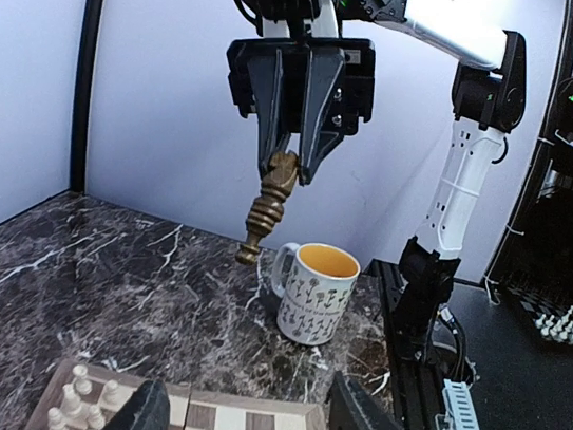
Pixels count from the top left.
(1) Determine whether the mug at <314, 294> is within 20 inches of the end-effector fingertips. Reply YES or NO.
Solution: YES
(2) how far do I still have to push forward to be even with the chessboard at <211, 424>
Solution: 12.9 centimeters
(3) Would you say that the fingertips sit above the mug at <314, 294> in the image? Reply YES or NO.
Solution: NO
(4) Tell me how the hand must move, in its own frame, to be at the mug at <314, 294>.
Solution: 8.7 centimeters right, 19.1 centimeters down and 28.9 centimeters forward
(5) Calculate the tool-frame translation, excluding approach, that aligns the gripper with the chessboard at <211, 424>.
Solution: 3.2 centimeters left and 23.0 centimeters down
